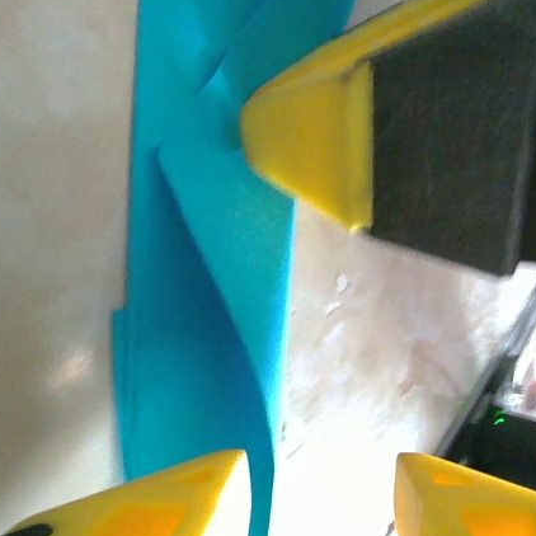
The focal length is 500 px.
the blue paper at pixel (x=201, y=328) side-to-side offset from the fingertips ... 0.03 m to the left.
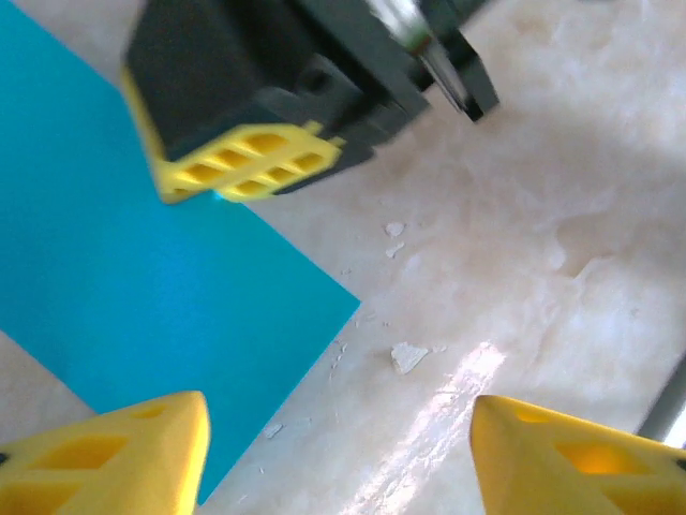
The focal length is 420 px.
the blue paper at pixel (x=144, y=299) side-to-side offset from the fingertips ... 0.08 m to the left.
